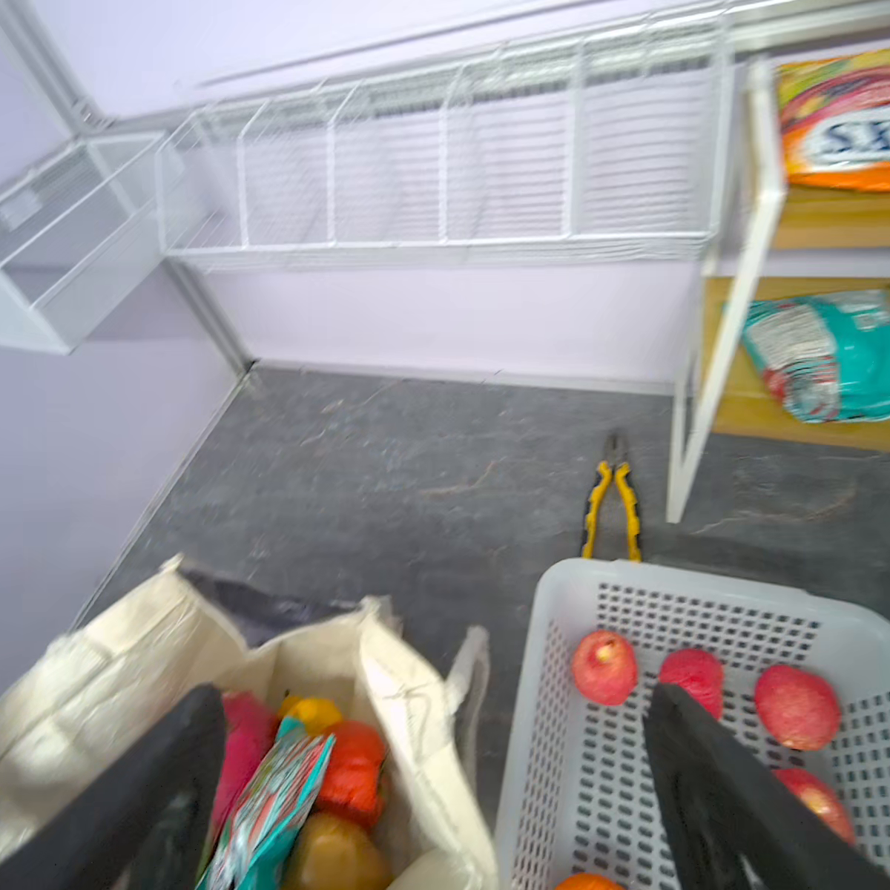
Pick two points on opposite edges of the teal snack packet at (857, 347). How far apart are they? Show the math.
Actual size ≈ 10.8 cm
Edges: (852, 291), (864, 421)
Size in the image = sqrt((864 - 852)^2 + (421 - 291)^2) = 131 px
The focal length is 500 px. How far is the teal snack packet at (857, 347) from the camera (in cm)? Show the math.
Depth = focal length * actual size / size in the image = 500 * 10.8 / 131 = 41.2 cm
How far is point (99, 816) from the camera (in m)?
0.067
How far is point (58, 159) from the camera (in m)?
0.628
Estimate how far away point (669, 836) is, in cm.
8.5
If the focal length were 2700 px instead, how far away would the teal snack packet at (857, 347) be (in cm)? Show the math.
Depth = focal length * actual size / size in the image = 2700 * 10.8 / 131 = 222.6 cm
